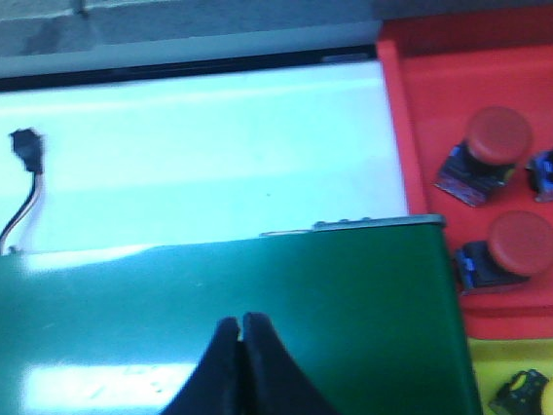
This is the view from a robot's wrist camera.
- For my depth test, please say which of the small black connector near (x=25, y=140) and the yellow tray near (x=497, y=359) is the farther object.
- That's the small black connector.
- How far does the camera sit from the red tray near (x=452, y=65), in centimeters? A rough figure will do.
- Around 40 cm.
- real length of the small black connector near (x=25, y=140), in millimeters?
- Somewhere around 34 mm.
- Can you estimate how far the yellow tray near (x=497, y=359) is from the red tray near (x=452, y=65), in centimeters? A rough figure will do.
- The distance is about 23 cm.
